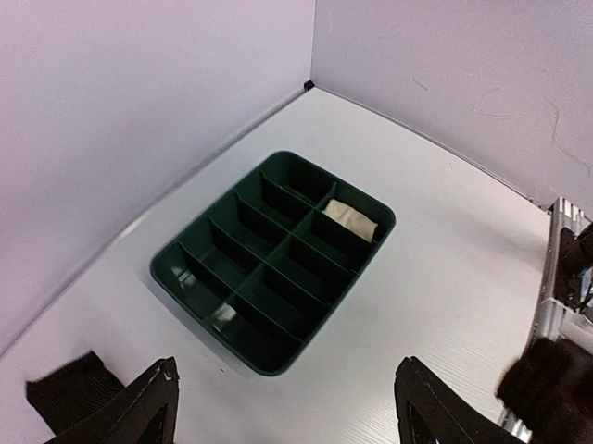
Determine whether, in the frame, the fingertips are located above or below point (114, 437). above
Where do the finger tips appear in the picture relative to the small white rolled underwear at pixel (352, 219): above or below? below
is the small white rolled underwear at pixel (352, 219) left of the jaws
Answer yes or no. no
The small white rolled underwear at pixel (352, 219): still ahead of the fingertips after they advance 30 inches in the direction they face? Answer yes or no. no
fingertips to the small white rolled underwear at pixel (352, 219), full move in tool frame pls 4.0 inches right, 5.1 inches down, 15.2 inches forward
